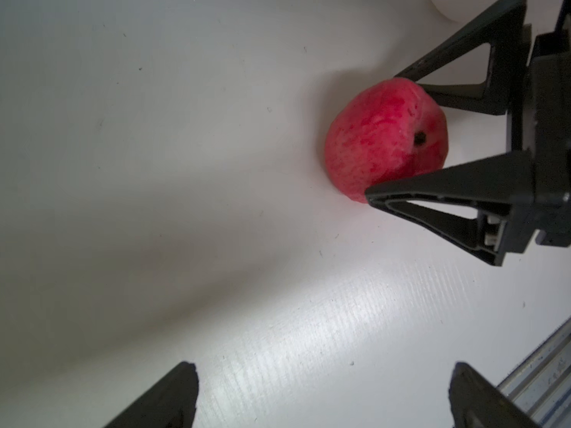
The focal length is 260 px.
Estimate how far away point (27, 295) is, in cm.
13.1
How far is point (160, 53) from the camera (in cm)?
15.5
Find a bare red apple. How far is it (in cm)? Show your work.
Position in the image: (388, 135)
Opposite edges: (325, 164), (442, 111)
Size in pixels = sqrt((442 - 325)^2 + (164 - 111)^2) = 128 px
Actual size ≈ 7.9 cm
Distance from the camera = focal length * actual size / size in pixels = 260 * 7.9 / 128 = 16.0 cm
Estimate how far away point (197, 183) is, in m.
0.160
